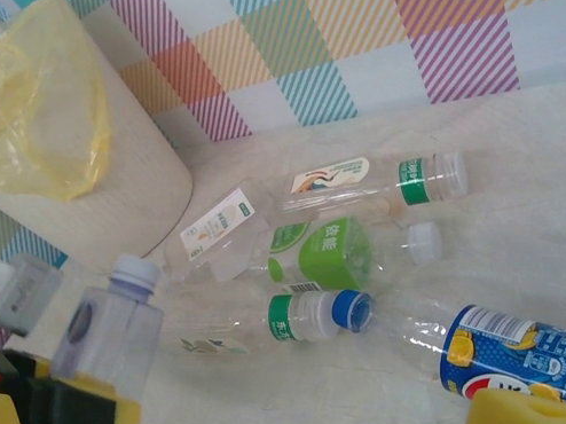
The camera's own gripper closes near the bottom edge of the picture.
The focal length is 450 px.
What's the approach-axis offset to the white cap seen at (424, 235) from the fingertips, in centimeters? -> 24.3 cm
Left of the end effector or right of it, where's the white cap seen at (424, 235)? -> right
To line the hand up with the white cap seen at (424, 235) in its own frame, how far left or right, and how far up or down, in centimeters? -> right 14.3 cm, then down 7.2 cm
